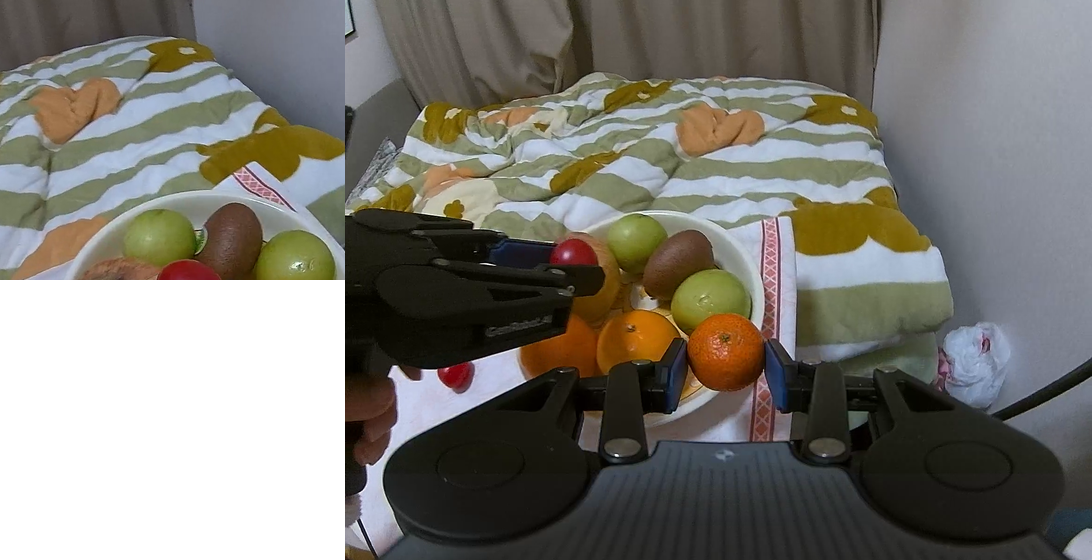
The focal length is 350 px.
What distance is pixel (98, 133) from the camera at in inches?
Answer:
29.0
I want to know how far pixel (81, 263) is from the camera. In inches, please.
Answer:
8.9
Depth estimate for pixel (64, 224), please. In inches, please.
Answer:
20.1
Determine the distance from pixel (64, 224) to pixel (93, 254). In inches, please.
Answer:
11.9
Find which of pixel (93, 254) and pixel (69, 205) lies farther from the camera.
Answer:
pixel (69, 205)
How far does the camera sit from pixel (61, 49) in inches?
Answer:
49.9
